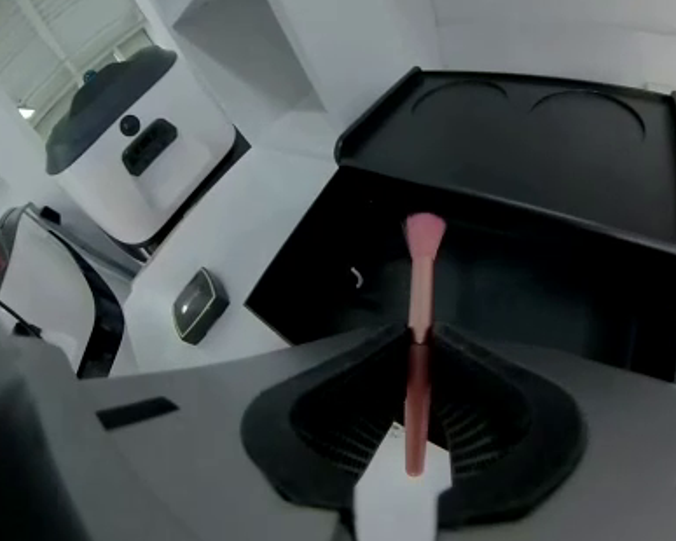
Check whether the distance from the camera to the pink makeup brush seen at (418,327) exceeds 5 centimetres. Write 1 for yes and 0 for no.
1

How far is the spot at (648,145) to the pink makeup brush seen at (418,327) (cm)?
17.7

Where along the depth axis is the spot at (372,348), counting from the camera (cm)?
9.8

